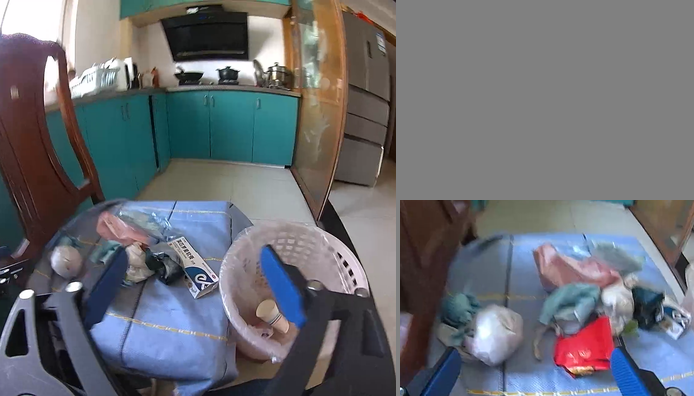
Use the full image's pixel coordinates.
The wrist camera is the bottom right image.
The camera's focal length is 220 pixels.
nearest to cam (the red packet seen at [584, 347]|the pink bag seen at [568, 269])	the red packet
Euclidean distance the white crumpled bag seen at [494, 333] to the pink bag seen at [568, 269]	12.4 cm
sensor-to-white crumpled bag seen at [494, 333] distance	20.7 cm
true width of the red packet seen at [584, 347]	6.6 cm
